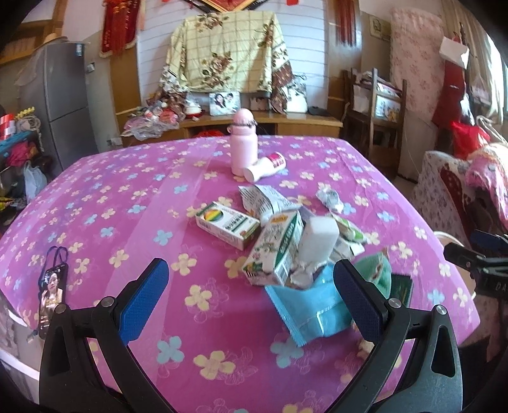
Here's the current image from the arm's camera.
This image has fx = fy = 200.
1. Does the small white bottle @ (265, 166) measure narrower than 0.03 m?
no
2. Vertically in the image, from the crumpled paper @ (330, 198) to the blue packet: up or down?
down
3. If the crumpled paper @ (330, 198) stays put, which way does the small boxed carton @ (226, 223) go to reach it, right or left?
right
